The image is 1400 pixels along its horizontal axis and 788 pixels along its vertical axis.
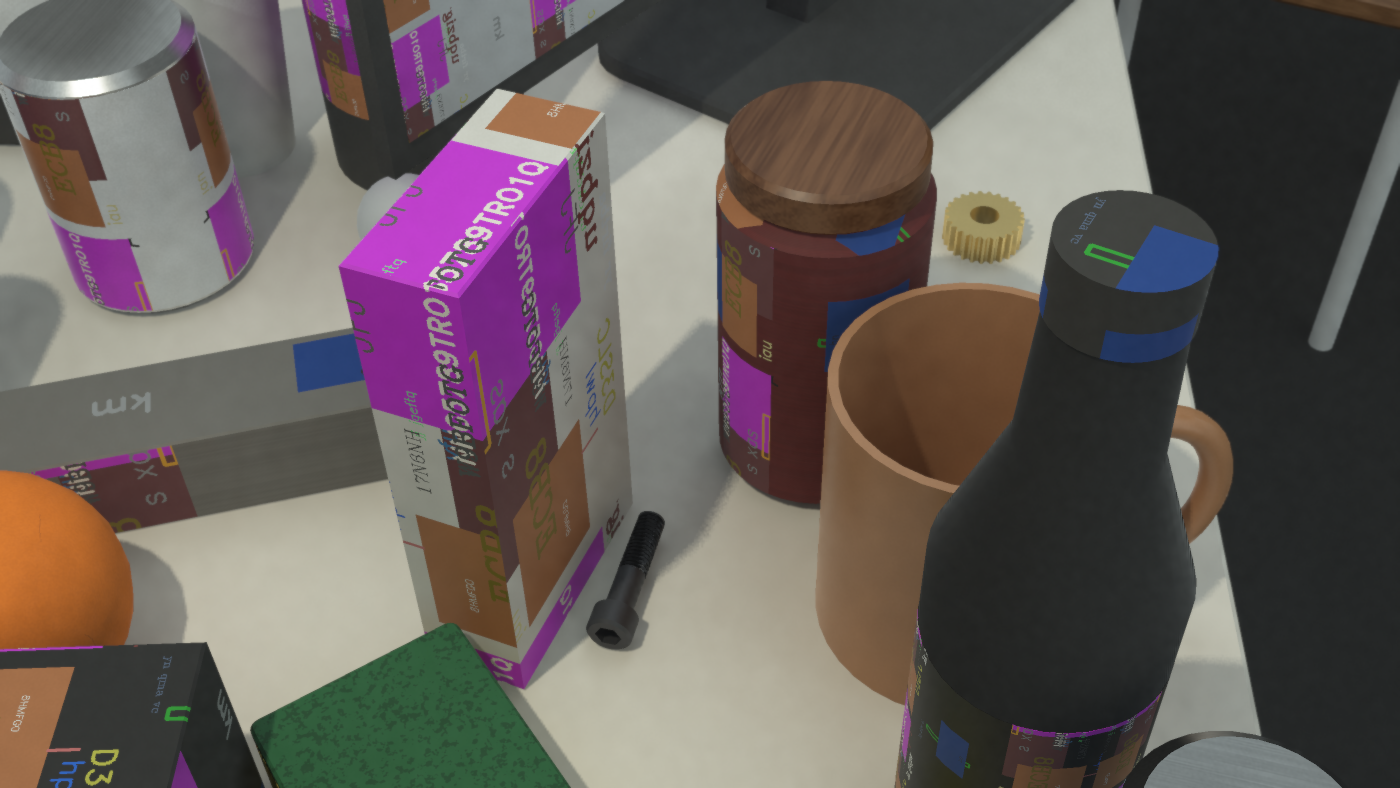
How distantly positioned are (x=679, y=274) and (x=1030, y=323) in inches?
7.83

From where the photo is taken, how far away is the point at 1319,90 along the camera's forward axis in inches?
88.47

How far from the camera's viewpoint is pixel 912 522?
426mm

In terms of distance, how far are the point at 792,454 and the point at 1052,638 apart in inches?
8.07

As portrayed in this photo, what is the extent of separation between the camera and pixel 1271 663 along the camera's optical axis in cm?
152.8

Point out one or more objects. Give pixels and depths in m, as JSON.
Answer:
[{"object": "can", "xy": [127, 150], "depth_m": 0.568}, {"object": "gear", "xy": [983, 227], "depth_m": 0.635}]

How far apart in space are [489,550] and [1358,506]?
1456mm

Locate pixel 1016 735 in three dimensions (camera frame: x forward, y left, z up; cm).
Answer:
(34.6, -7.1, -7.7)

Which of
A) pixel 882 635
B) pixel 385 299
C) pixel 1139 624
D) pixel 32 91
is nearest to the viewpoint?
pixel 1139 624

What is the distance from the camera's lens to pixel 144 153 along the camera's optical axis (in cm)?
57.2

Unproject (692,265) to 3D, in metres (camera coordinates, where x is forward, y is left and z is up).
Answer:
(0.641, 0.003, 0.054)

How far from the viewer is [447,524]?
444 mm

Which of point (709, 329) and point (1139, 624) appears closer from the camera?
point (1139, 624)

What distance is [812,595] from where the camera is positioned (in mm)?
516

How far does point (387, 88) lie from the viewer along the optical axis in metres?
0.522

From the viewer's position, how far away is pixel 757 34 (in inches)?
29.54

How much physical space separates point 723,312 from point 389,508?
0.466 ft

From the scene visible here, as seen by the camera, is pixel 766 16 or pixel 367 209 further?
pixel 766 16
